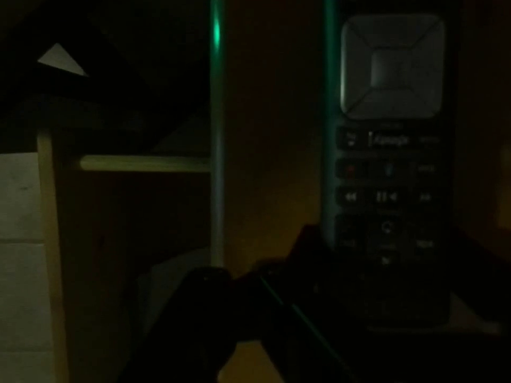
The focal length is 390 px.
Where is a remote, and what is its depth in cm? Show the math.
Pixel: (391, 36)
Endpoints: (323, 162), (452, 164)
Apparent size = sqrt((452 - 323)**2 + (164 - 162)**2) = 129 px
True size ~ 4.6 cm
Distance = focal length * true size / apparent size = 390 * 4.6 / 129 = 13.9 cm
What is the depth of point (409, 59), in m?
0.13
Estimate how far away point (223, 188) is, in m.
0.17
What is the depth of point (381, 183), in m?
0.14
